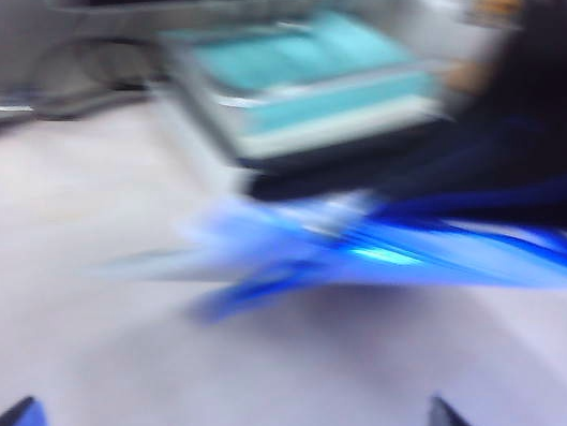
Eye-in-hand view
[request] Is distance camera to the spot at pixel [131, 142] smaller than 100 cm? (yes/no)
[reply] yes
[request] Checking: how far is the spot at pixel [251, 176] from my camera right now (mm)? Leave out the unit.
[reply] 467
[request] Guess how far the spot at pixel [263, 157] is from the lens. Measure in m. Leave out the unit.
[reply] 0.48
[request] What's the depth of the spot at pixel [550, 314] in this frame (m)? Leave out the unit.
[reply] 0.46
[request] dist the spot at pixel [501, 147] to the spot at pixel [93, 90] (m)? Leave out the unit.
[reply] 0.54
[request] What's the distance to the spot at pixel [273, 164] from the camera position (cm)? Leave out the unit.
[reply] 48
